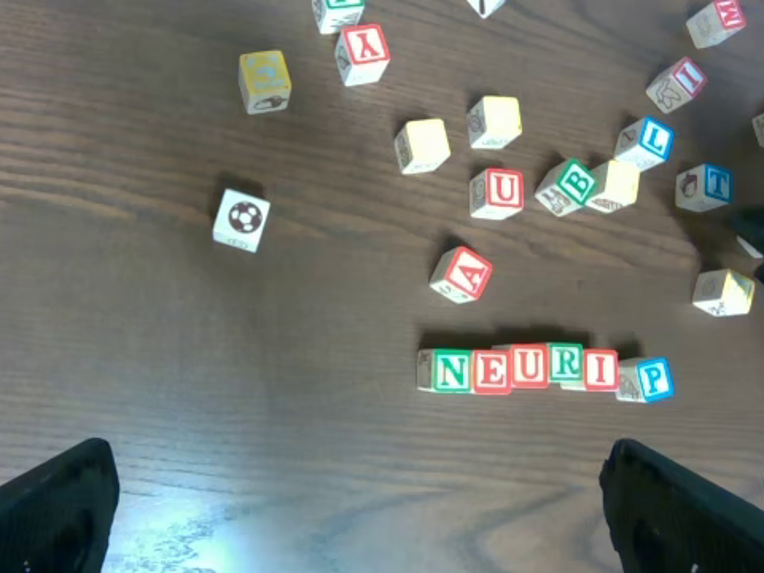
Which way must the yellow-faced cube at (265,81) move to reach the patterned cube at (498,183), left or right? right
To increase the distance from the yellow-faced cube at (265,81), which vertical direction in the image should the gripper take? down
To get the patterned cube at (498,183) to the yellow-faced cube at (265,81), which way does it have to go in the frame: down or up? up
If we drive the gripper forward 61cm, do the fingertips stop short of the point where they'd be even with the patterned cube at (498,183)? No
